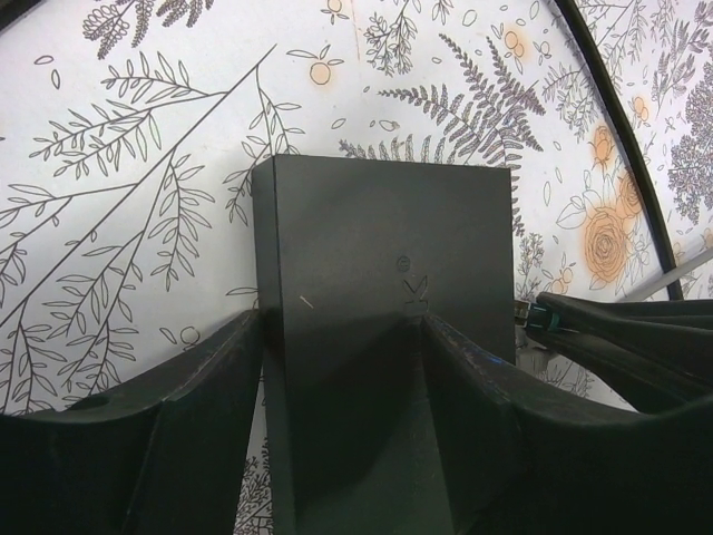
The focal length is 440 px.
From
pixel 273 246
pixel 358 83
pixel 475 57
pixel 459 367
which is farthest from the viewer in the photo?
pixel 475 57

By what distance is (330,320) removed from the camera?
13.7 cm

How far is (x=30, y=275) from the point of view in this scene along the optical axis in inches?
4.82

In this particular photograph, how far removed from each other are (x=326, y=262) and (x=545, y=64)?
0.170 metres

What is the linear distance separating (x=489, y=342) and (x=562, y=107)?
13.9 cm

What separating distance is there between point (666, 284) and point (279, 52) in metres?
0.272

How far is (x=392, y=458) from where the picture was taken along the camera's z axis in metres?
0.148

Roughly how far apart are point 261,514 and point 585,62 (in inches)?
10.60

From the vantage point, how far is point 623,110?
23.9 centimetres

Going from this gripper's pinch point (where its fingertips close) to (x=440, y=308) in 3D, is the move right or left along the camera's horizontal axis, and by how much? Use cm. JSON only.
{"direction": "right", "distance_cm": 3.5}

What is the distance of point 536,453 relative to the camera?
2.39 inches

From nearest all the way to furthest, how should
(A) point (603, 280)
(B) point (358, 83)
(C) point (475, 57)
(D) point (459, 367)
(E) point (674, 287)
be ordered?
(D) point (459, 367), (B) point (358, 83), (C) point (475, 57), (A) point (603, 280), (E) point (674, 287)

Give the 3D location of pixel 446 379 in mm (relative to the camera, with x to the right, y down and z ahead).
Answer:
(26, 29, 116)

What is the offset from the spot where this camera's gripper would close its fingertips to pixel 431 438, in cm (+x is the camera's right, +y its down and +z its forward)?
(3.1, 4.2, 0.7)

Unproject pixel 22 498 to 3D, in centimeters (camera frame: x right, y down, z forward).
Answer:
(-3.3, 2.3, 4.4)

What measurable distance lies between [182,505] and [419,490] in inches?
3.96

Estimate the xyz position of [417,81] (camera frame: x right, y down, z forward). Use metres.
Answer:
(0.029, -0.080, 0.183)

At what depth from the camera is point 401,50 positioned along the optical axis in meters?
0.179

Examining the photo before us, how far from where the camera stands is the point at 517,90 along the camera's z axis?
211mm

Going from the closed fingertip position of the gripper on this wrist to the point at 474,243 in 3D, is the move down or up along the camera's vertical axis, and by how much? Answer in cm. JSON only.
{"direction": "up", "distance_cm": 2.9}

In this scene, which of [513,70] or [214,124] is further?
[513,70]

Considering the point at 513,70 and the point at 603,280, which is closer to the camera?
the point at 513,70

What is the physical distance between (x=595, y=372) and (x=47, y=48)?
0.222m

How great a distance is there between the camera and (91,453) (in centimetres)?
5.0

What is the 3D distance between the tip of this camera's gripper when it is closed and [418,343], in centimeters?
2.7

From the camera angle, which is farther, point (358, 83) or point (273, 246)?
point (358, 83)

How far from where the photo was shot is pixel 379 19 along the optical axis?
0.174m
